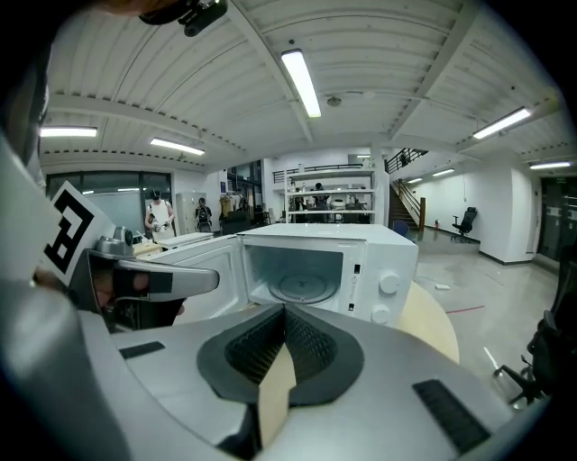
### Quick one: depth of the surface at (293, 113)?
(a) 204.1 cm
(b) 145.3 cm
(a)

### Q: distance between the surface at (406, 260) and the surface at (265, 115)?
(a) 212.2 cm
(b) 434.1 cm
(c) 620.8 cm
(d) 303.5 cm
(d)

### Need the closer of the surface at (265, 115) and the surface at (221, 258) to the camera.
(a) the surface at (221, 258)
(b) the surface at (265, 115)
(a)

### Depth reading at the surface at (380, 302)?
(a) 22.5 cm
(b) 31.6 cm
(a)

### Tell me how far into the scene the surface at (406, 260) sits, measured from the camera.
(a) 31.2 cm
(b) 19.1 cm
(b)

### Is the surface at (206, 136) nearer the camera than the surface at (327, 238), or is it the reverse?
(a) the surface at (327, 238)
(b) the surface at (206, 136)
(a)

